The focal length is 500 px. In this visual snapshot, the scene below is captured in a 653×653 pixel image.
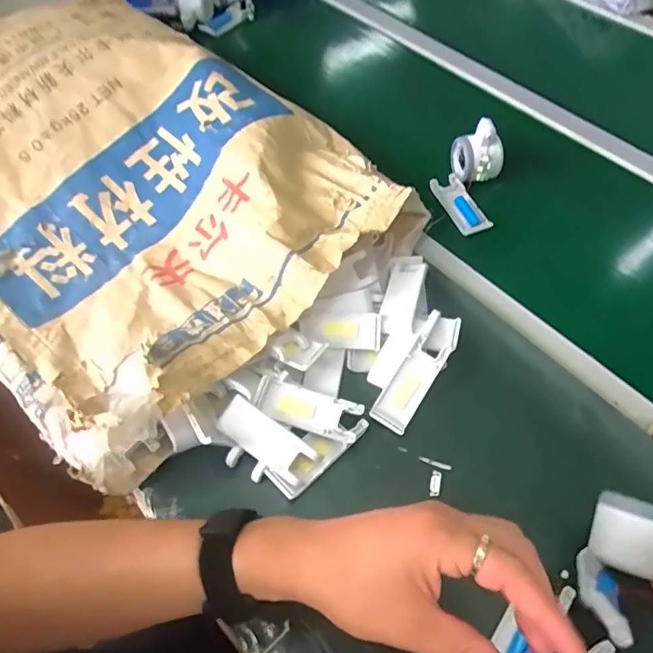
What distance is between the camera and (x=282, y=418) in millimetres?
493

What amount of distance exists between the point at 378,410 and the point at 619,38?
38.98 inches

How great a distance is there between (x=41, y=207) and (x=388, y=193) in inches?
17.70

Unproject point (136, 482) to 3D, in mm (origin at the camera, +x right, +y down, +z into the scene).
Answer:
(-180, 151, 477)

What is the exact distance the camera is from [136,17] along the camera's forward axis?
2.549 ft

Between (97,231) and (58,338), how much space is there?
167mm

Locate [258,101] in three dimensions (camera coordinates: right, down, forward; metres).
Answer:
(-0.086, -0.289, 0.668)

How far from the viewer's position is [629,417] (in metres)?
0.49

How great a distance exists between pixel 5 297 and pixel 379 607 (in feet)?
1.87

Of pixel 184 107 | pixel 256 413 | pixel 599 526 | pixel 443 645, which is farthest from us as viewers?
pixel 184 107

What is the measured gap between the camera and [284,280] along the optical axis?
1.751 feet

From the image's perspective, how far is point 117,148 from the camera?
692 mm

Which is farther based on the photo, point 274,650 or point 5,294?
point 5,294

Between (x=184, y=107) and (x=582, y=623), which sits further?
(x=184, y=107)

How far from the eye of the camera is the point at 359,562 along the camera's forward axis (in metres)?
0.25

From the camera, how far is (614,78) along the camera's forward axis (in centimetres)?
108.0

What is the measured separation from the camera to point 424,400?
49.9cm

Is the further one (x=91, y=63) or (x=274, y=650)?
(x=91, y=63)

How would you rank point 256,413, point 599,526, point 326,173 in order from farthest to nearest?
point 326,173 > point 256,413 > point 599,526

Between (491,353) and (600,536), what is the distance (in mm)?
210

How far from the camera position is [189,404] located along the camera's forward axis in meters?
0.47

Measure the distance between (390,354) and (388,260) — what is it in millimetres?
137

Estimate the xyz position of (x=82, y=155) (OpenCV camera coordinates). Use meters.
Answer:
(-0.327, -0.228, 0.705)
